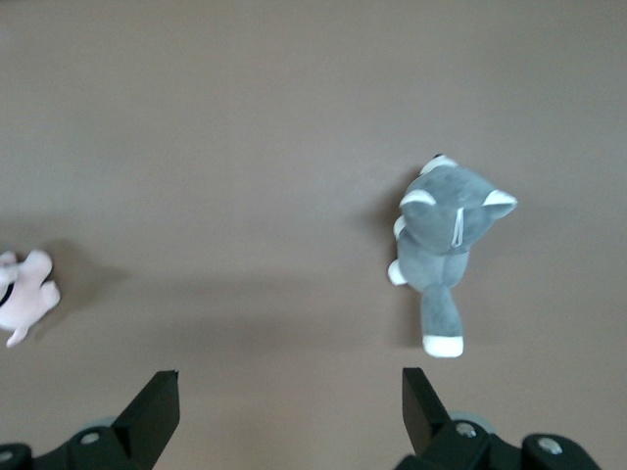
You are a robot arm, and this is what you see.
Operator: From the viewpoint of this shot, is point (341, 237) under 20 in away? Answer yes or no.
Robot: No
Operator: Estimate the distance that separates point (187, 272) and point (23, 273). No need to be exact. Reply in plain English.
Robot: The segment joining point (187, 272) and point (23, 273) has a length of 9 in.
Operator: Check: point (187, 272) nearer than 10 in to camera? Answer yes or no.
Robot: No
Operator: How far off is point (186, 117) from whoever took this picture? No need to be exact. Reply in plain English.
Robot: The range from the camera to point (186, 117) is 24 in.
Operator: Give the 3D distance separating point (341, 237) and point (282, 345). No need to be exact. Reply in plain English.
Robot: A straight line from point (341, 237) to point (282, 345) would be 8 in long.
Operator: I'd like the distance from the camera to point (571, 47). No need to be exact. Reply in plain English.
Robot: The image puts point (571, 47) at a depth of 23 in.
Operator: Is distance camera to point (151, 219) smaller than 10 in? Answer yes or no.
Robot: No
